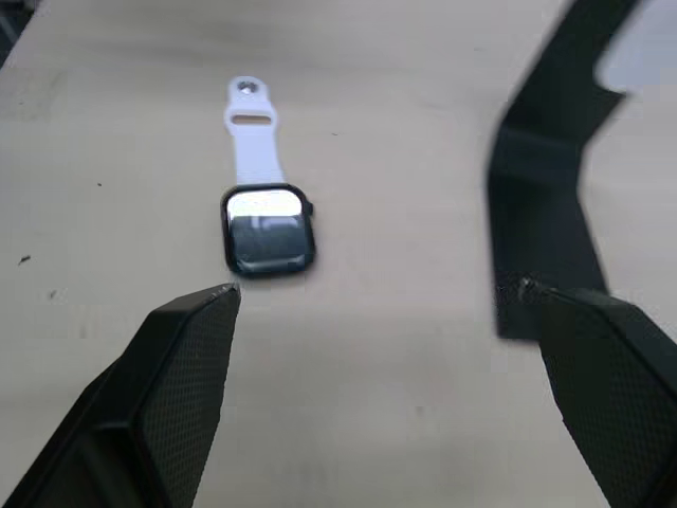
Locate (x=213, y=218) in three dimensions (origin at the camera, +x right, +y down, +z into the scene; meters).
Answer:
(-0.050, -0.013, 0.171)

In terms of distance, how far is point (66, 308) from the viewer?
5.45 inches

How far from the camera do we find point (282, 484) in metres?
0.102

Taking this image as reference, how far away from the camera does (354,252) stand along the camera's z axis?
0.564ft

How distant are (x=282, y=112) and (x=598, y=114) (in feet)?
0.500

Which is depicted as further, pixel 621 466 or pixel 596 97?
pixel 596 97

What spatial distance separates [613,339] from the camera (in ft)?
0.228

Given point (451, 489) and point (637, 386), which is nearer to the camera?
point (637, 386)

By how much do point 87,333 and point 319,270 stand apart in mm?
82

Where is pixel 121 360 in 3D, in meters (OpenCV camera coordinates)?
(-0.033, 0.017, 0.064)

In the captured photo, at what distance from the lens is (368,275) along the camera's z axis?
16.6 cm

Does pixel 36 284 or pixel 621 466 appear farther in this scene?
pixel 36 284

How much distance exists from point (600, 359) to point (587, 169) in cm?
20.0

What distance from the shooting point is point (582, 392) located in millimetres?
77

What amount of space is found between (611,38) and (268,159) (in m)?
0.151

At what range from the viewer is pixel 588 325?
7.6cm

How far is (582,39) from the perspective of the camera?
16.8 cm

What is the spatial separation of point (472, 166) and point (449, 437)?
0.479 feet

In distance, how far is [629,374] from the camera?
65mm

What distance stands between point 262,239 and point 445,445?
9.1 centimetres

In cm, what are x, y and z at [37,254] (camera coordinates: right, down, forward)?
(-10.7, 0.1, 14.8)

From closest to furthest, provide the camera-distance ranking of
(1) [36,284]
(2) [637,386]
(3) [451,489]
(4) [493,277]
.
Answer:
(2) [637,386] → (3) [451,489] → (1) [36,284] → (4) [493,277]

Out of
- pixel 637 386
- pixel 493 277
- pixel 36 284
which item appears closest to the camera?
pixel 637 386
